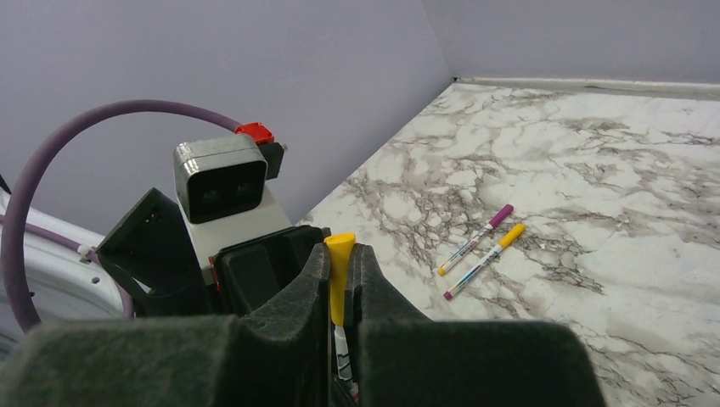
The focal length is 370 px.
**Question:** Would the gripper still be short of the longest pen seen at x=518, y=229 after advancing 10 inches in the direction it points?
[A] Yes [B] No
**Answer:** B

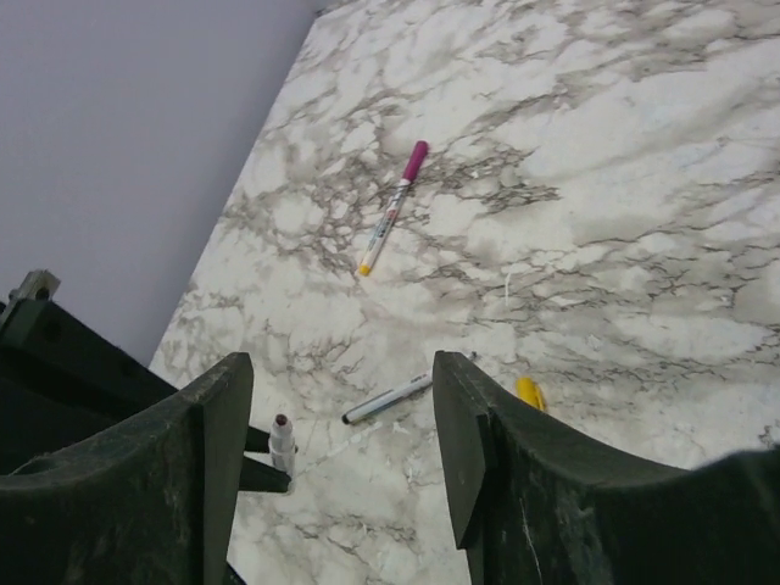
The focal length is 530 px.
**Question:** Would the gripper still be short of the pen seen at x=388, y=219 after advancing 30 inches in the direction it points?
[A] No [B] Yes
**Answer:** A

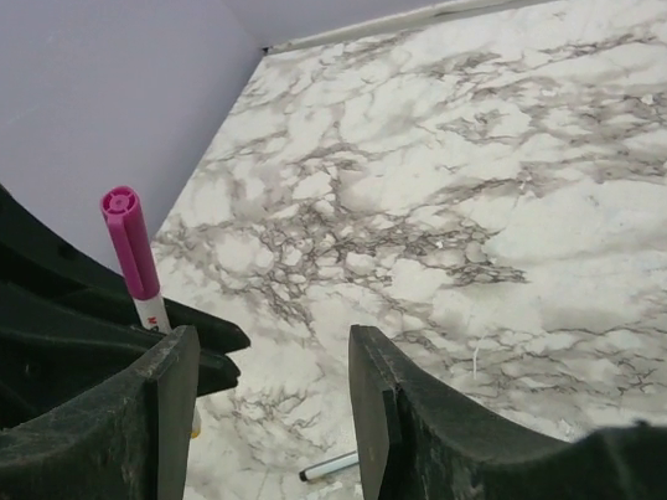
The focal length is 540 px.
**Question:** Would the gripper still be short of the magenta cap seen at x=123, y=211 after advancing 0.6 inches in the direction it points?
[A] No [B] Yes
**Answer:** B

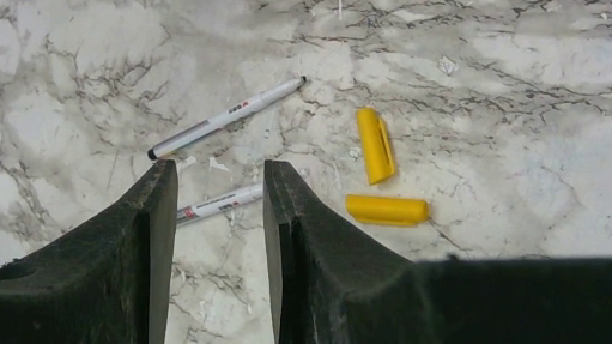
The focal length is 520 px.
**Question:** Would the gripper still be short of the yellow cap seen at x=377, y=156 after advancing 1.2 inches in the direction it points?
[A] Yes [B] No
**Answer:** A

